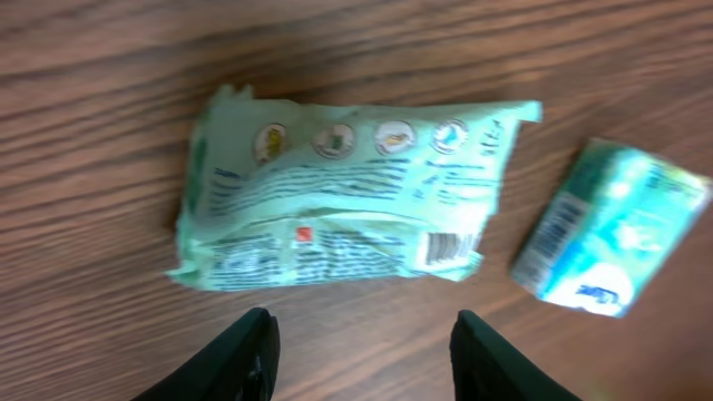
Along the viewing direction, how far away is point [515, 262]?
18.2 cm
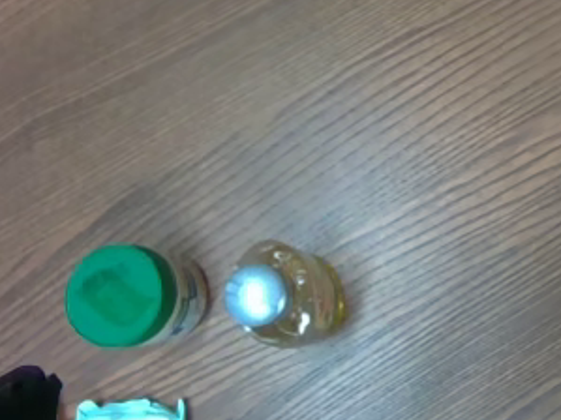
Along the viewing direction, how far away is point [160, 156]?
51.3 cm
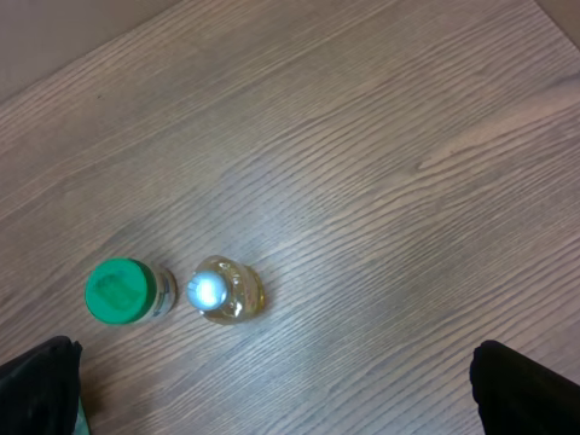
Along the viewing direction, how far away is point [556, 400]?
7.0 cm
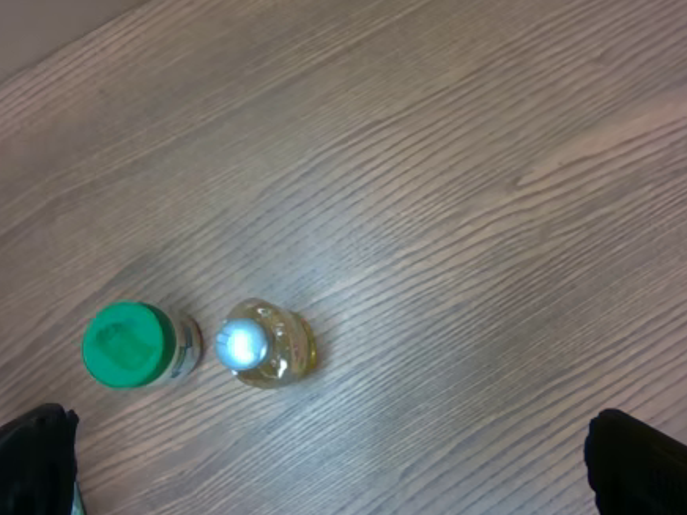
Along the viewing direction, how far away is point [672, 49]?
48.3 cm
